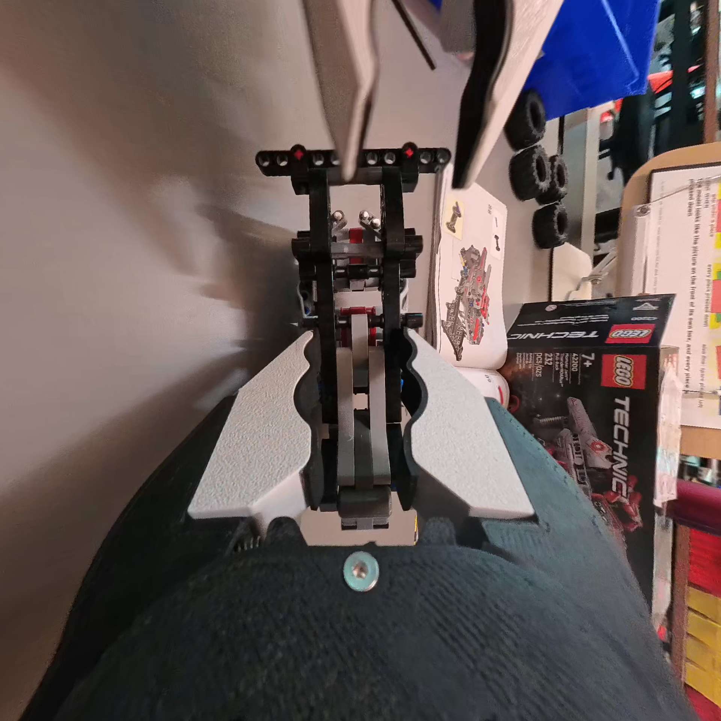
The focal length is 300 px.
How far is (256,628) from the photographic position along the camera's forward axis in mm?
43

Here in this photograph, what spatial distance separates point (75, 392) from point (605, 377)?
38.1 cm

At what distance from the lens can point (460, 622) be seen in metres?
0.044

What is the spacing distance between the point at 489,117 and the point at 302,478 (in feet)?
0.392

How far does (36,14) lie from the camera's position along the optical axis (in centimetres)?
12.7

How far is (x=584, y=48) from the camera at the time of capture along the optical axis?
299 millimetres

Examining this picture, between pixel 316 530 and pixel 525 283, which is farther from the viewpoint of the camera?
pixel 525 283

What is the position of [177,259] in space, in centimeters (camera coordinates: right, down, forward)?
(-9.7, -5.4, 16.1)

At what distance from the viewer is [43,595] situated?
13.3cm

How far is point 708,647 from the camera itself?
1172 mm

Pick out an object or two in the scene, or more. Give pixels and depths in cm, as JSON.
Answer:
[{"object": "part-built lego model", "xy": [355, 249], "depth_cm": 13.7}, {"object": "black holed beam", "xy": [281, 160], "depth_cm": 13.3}]

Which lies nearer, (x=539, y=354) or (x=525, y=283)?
(x=539, y=354)

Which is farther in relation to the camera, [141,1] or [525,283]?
[525,283]

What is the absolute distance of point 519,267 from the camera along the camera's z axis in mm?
388

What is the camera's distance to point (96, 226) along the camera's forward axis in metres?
0.141

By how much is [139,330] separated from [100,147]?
3.37 inches

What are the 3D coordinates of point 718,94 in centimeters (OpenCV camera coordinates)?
(136.9, -101.6, 115.5)

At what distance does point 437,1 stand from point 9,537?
474 millimetres
